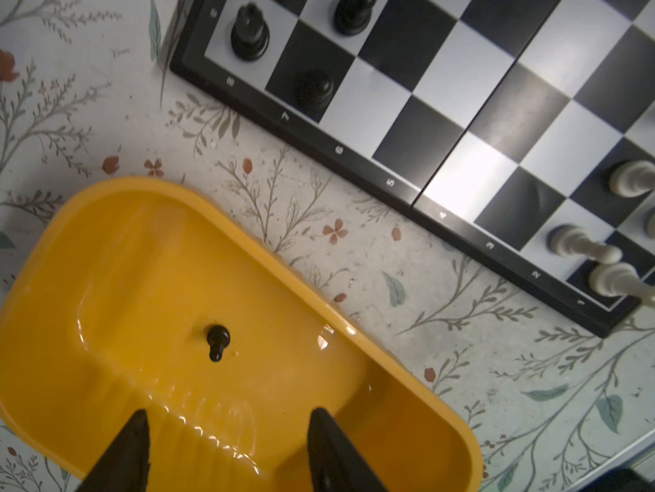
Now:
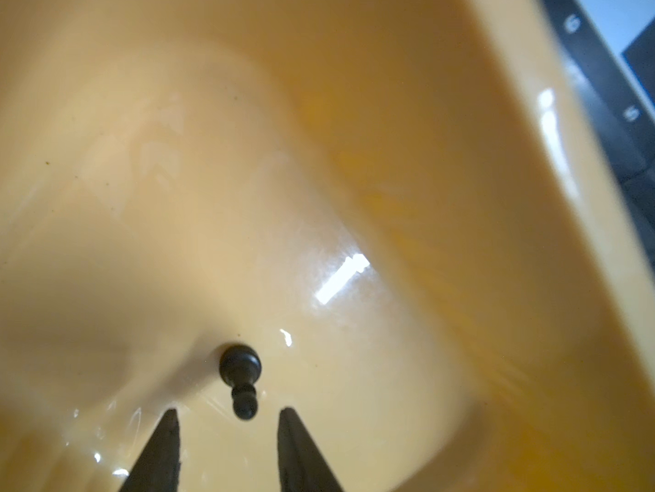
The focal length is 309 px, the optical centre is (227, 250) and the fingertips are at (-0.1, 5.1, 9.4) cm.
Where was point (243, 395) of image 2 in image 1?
[214, 349]
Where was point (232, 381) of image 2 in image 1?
[211, 343]
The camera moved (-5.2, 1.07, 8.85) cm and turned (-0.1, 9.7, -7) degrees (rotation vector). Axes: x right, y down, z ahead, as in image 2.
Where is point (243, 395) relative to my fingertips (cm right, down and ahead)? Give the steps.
Match in image 1: (214, 349)
Lens distortion: small
With the camera's turn undone = (214, 349) rotated by (0.1, -9.7, 7) degrees = (148, 345)
Shift in x = 148 - 243 = -95 px
Pixels from centre = 148 - 227 = -79 px
Depth = (focal length * move right - pixels from centre * move ahead) / shift = (309 * (-5.2) - (-79) * 8.85) / (-95) = (-1606.8 - (-699.15)) / (-95) = -907.65 / (-95) = 9.6 cm
Right of the camera ~ 0.5 cm
Down from the camera ~ 4.2 cm
Offset = (right, down, depth) - fingertips = (0.5, 4.2, 9.6) - (-0.1, 5.1, 9.4) = (0.6, -0.9, 0.2) cm
Would closing now pinch that exact spot? maybe
